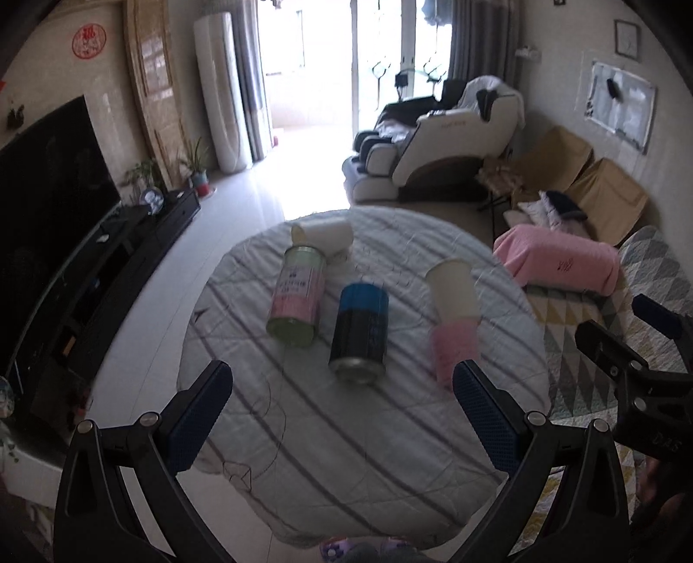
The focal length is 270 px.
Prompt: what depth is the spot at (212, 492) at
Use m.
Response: 0.678 m from the camera.

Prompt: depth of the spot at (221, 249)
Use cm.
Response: That's 158.8 cm.

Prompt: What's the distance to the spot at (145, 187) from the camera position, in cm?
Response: Somewhere near 155.1 cm.

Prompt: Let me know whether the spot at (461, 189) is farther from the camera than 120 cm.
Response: Yes.

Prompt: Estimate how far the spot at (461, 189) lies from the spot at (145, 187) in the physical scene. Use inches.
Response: About 96.8 in.

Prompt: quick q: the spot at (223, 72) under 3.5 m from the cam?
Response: Yes.

